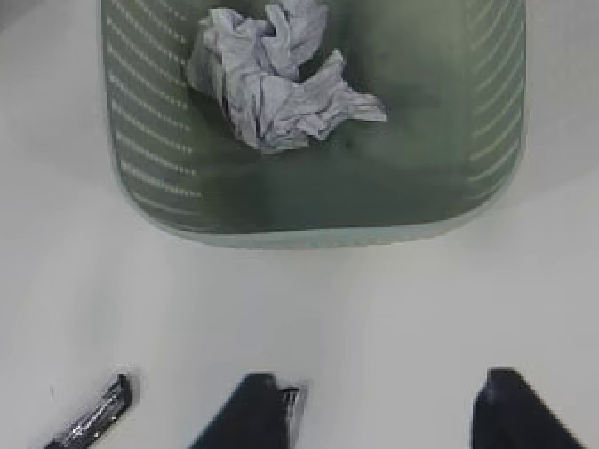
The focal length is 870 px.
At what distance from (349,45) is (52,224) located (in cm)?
15.8

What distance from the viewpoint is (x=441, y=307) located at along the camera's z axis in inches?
15.02

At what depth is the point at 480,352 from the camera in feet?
1.23

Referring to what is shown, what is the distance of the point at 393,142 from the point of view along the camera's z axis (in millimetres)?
392

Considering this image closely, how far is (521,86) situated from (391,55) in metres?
0.10

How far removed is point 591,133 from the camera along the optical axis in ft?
1.27

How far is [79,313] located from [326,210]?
4.69 inches

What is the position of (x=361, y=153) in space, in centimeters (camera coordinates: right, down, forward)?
(2.8, -3.2, 39.3)

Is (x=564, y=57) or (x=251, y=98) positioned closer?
(x=251, y=98)

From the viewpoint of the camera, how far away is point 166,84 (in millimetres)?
380

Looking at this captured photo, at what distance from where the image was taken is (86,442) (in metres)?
0.39

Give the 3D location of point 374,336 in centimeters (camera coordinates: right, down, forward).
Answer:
(3.3, 4.9, 38.3)

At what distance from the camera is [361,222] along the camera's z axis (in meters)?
0.38

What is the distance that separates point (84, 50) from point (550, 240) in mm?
234

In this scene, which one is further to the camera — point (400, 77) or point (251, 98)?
point (400, 77)

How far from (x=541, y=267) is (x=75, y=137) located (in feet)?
0.73

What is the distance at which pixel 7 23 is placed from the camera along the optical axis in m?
0.43

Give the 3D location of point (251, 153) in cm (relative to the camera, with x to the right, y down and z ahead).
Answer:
(-2.1, -3.2, 39.3)

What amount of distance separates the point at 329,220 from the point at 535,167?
97 millimetres

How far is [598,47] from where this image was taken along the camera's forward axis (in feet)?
1.30
